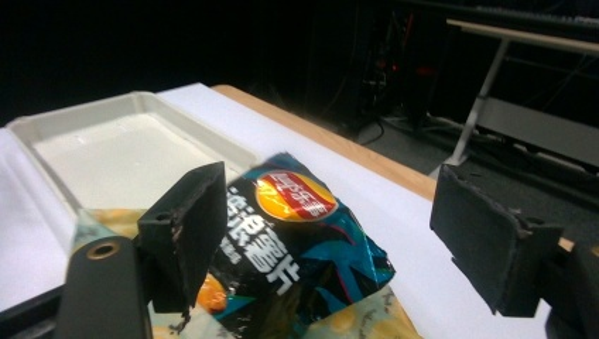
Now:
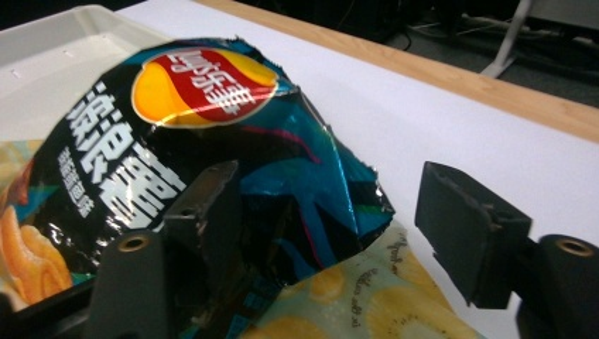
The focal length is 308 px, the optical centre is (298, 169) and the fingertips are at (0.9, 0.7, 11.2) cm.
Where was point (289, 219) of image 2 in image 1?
[329, 275]
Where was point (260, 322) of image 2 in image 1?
out of view
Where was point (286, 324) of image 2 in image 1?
out of view
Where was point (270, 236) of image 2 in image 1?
[314, 285]
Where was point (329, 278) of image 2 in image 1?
[344, 317]
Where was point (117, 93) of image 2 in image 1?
[247, 196]
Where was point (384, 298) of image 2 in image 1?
[381, 328]
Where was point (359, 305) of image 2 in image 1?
[364, 333]
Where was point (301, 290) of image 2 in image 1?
[325, 324]
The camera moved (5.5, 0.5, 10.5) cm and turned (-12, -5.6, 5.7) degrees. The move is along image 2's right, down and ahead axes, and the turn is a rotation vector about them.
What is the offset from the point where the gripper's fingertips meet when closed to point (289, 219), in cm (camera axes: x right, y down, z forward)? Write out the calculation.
In image 1: (329, 275)
Lens distortion: small
Without the rotation = (329, 275) rotated by (12, 5.6, -5.7) degrees = (365, 203)
Parallax in x = 365 − 289 = 76 px
Pixels from centre = 365 − 298 = 67 px
Depth = (focal length × move right − pixels from centre × move ahead) ÷ parallax = (308 × 5.5 − 67 × 10.5) ÷ 76 = (1694 − 703.5) ÷ 76 = 990.5 ÷ 76 = 13.0 cm
Right of the camera = (x − centre x) × depth ÷ focal length = (289 − 298) × 13.0 ÷ 308 = -0.4 cm
Down from the camera = (y − centre y) × depth ÷ focal length = (219 − 169) × 13.0 ÷ 308 = 2.1 cm
Offset = (right, down, depth) − fingertips = (-0.4, 2.1, 13.0) − (0.9, 0.7, 11.2) = (-1.3, 1.4, 1.8) cm
Between the fingers? no
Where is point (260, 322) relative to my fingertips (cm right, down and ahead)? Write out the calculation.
In image 1: out of view, so can't triangulate
Estimated depth ≈ 15.5 cm
Right of the camera = (x − centre x) × depth ÷ focal length = (260 − 298) × 15.5 ÷ 308 = -1.9 cm
Down from the camera = (y − centre y) × depth ÷ focal length = (322 − 169) × 15.5 ÷ 308 = 7.7 cm
Offset = (right, down, depth) − fingertips = (-1.9, 7.7, 15.5) − (0.9, 0.7, 11.2) = (-2.8, 7.0, 4.3) cm
Between the fingers? no
